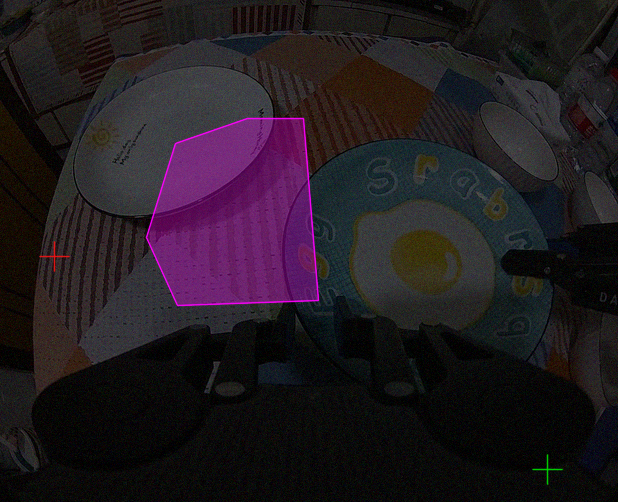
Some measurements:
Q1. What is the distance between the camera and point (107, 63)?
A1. about 80.6 cm

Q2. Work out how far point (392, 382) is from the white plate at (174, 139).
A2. about 27.8 cm

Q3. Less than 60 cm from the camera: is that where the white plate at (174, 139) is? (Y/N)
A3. Y

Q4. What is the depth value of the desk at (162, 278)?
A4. about 19.9 cm

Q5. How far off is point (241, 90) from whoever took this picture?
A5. about 26.5 cm

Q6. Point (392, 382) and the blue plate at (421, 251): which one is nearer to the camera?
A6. point (392, 382)

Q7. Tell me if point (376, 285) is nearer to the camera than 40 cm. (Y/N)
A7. Y

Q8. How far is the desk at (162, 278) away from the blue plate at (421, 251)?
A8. about 19.5 cm

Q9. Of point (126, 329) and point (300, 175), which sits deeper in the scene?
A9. point (300, 175)

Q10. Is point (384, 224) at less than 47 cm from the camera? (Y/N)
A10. Y

